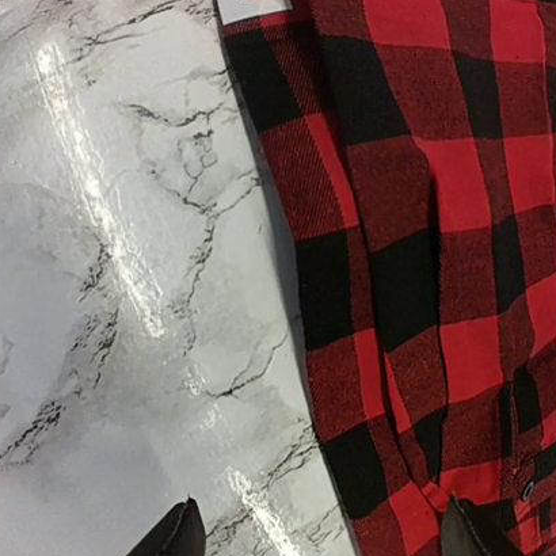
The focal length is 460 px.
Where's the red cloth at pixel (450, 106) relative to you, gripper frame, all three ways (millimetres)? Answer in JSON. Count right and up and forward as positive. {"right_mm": 49, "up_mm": 83, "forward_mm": 112}
